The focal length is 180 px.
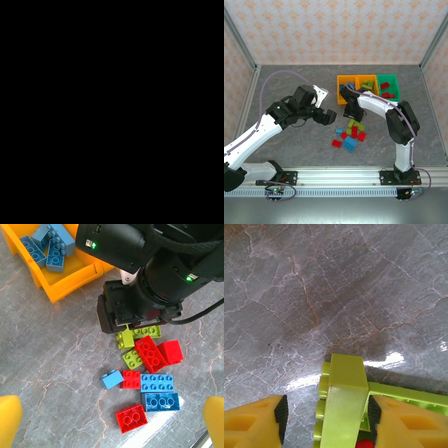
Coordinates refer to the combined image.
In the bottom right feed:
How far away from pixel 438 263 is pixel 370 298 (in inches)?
1.47

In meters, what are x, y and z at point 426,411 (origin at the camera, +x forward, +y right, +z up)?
(0.073, 0.035, -0.030)

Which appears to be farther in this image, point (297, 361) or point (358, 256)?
point (297, 361)

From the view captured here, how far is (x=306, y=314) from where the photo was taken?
10.6 cm

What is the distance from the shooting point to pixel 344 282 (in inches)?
3.88

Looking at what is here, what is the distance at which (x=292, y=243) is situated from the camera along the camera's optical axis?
0.092m

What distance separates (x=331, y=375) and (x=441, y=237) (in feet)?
0.284

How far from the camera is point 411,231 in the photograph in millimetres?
89

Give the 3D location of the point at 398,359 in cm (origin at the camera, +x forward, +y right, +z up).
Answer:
(11.5, 3.8, -1.5)

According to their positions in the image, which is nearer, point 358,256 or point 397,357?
point 358,256

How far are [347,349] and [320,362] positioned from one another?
1.9cm

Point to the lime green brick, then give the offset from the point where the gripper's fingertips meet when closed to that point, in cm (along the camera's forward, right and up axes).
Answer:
[346,410], offset (-0.3, 0.9, -0.3)

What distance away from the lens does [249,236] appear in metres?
0.091

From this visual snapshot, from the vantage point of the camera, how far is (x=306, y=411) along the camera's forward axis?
13.3 cm

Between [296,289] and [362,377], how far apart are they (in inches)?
2.34

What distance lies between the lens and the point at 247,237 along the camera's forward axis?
9.1 centimetres

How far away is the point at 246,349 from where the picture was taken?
0.379 feet

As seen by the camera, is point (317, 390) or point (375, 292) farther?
point (317, 390)
